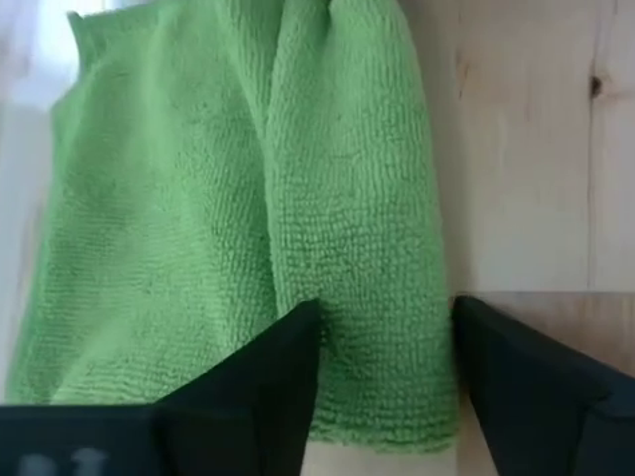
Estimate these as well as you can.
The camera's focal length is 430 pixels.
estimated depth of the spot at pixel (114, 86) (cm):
18.4
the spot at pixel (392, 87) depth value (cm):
11.2
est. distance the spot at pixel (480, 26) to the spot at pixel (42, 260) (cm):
18.2
